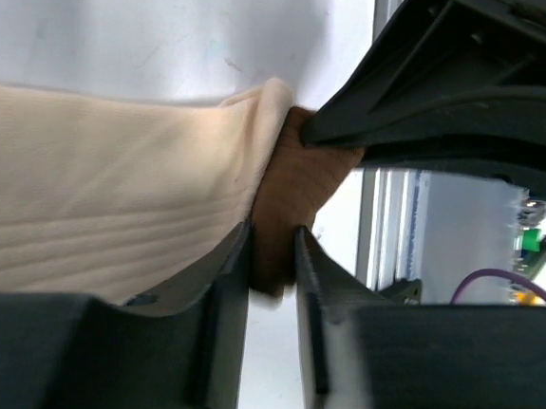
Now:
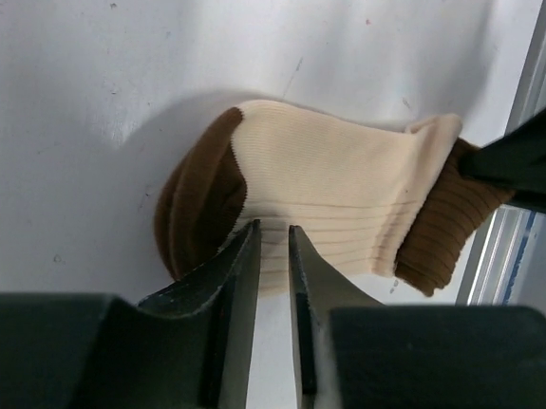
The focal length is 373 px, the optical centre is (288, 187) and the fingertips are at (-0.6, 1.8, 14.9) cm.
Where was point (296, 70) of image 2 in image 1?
[38, 38]
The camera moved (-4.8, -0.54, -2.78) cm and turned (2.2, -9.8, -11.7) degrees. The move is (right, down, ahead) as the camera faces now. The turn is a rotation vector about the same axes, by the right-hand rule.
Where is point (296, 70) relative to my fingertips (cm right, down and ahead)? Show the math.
In image 1: (38, 38)
Lens distortion: small
With the camera's turn undone = (38, 38) rotated by (-2.2, 9.8, 11.7) degrees = (154, 29)
Disparity in x = 154 - 296 = -142 px
Pixels from centre = 154 - 288 = -134 px
Depth = (focal length × move right - pixels from centre × move ahead) / disparity = (373 × (-4.8) - (-134) × (-2.78)) / (-142) = (-1790.4 - 372.52) / (-142) = -2162.92 / (-142) = 15.2 cm
Right of the camera = (x - centre x) × depth / focal length = (296 - 288) × 15.2 / 373 = 0.3 cm
Down from the camera = (y - centre y) × depth / focal length = (70 - 187) × 15.2 / 373 = -4.8 cm
Offset = (right, down, depth) - fingertips = (0.3, -4.8, 15.2) - (-0.6, 1.8, 14.9) = (0.9, -6.6, 0.3) cm
Between the fingers? no
